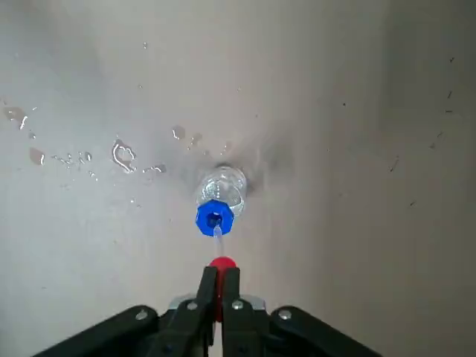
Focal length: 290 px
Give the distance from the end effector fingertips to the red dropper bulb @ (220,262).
Straight-line range from the fingertips to the red dropper bulb @ (220,262): 0.9cm.
